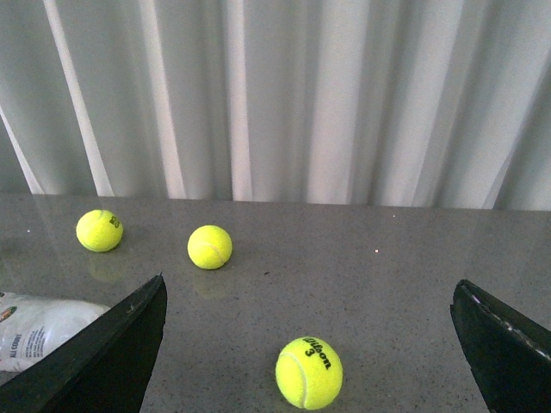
<question>How far is it, along the gripper's heading, from the fingertips to the ball located at (308,367), in cm? Just the number.</question>
<answer>13.1</answer>
<question>What lateral correction lines the TCP up with the ball located at (308,367), in cm? Just the number. Use signs: + is right.</question>
<answer>2.3</answer>
<question>Please tell me how far I should go up or down in the tool frame to center on the ball located at (308,367). I need it in cm. Just the number. Positive means up.</question>
<answer>-22.2</answer>
